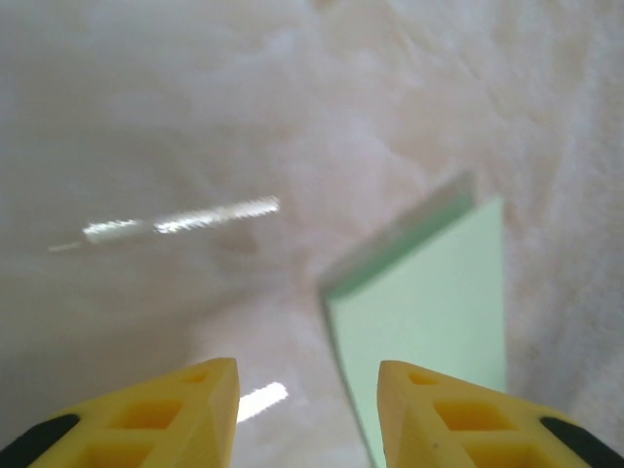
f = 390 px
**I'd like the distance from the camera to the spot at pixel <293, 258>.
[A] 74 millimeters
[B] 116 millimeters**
B

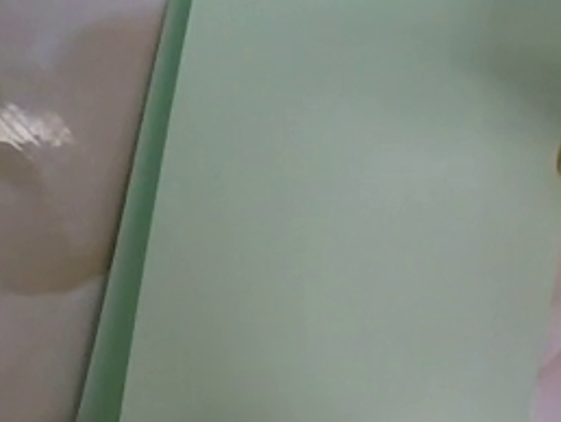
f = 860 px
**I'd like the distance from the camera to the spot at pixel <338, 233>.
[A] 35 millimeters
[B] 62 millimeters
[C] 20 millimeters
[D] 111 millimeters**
D

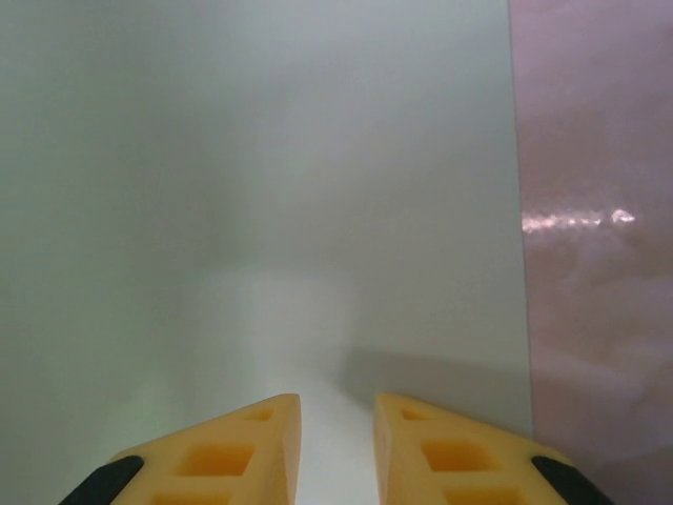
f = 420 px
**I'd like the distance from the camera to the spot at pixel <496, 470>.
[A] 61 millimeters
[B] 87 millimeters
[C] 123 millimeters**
A

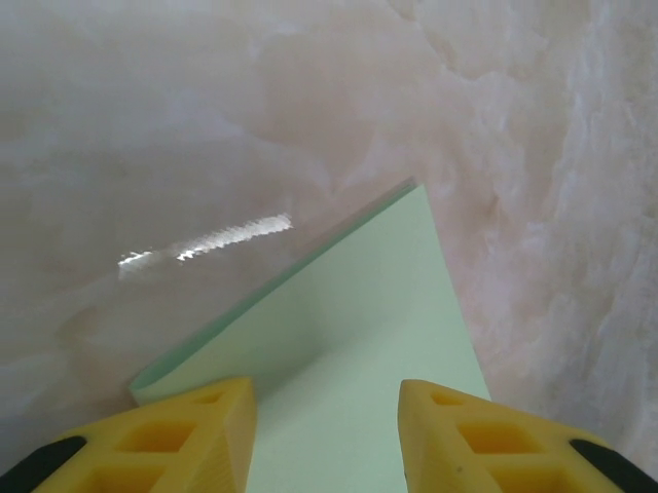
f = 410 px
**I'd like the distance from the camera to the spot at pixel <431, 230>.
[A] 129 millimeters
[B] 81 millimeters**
A

